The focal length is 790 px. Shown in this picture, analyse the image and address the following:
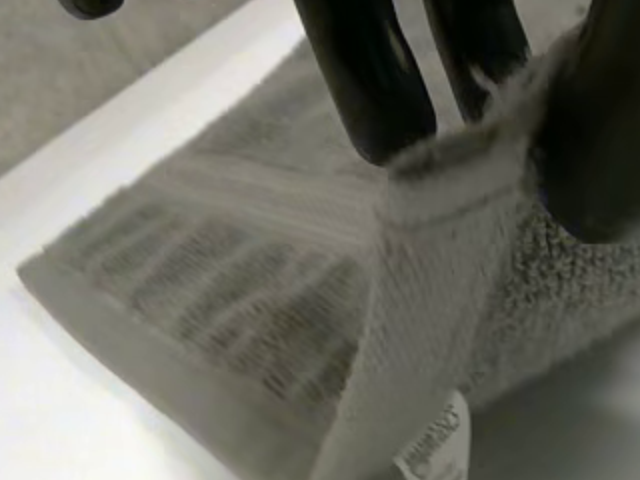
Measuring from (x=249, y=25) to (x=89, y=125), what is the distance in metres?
0.16

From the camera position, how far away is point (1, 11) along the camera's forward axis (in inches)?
26.30

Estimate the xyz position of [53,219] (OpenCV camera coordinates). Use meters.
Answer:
(-0.157, -0.013, 0.490)

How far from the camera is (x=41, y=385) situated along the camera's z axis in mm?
308

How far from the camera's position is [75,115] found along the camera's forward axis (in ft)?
2.33

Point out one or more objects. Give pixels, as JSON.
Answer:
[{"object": "white label", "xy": [433, 477]}]

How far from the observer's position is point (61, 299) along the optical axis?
0.35 meters

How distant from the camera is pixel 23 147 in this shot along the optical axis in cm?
69.6

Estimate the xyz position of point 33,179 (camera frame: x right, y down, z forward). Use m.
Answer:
(-0.214, -0.046, 0.620)

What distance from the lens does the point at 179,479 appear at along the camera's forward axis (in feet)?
0.73

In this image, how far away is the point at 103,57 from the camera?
0.71 m

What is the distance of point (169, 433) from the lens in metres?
0.24
